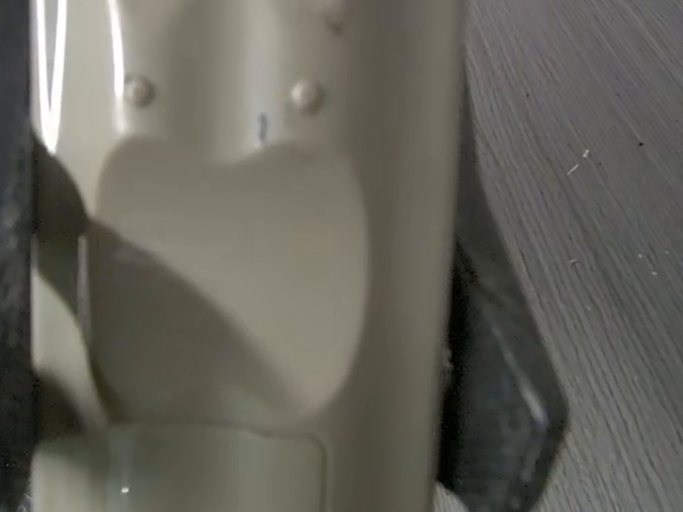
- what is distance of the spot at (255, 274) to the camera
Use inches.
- The depth is 2.6 inches.
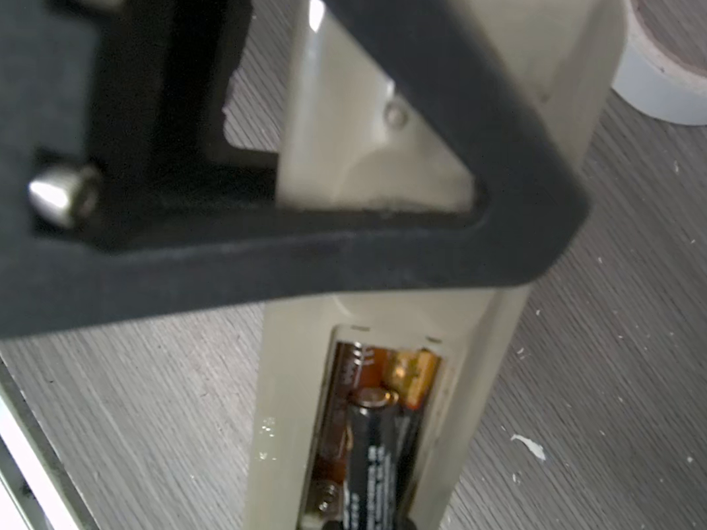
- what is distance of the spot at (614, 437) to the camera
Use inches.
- The depth is 7.1 inches.
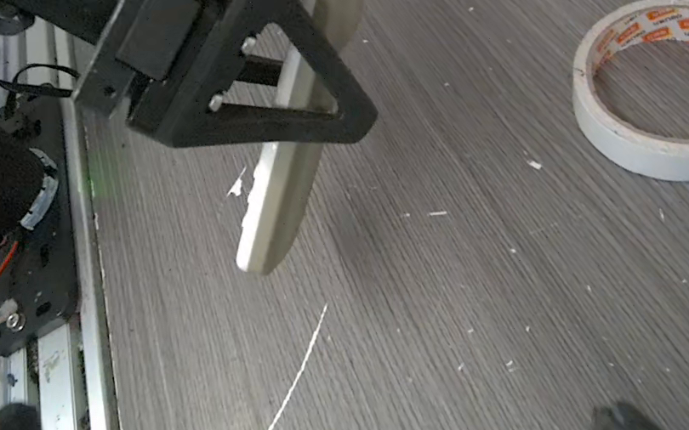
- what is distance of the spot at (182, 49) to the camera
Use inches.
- The depth is 6.9 inches.
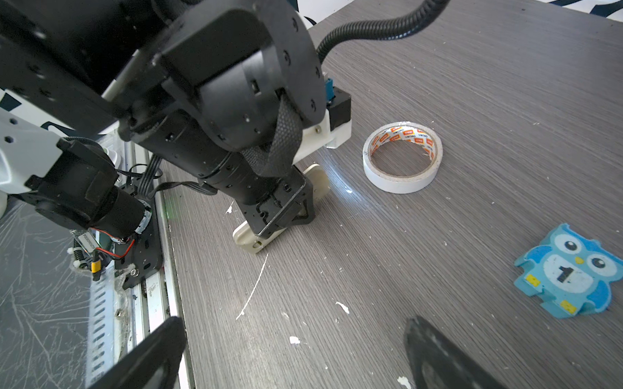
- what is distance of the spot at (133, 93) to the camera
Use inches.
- The depth is 4.4 inches.
